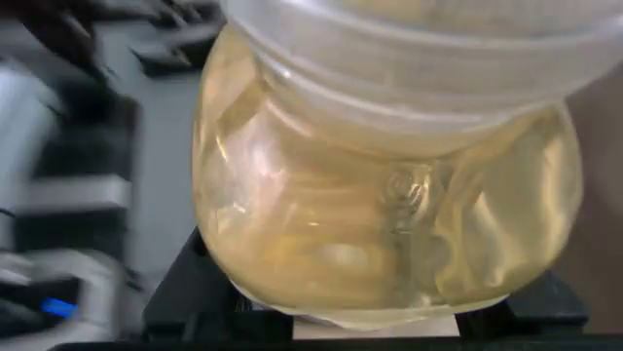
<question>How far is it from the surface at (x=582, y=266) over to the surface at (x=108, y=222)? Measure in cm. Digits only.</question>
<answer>61.2</answer>
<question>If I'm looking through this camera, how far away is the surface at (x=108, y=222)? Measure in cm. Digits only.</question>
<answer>45.0</answer>
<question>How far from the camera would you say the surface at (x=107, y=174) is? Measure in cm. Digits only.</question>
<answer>49.9</answer>
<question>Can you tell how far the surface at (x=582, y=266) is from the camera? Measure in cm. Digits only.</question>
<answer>36.4</answer>
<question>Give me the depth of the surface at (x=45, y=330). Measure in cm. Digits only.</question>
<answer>35.9</answer>
